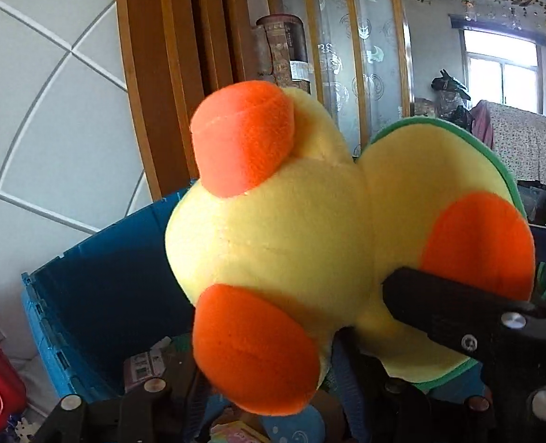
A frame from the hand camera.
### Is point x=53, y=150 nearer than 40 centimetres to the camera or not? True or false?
False.

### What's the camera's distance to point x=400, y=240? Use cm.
8.2

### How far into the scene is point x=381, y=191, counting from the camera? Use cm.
8.7

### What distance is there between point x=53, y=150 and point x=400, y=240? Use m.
0.796

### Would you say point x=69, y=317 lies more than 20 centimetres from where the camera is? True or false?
True.

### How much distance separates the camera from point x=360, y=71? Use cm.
116.6

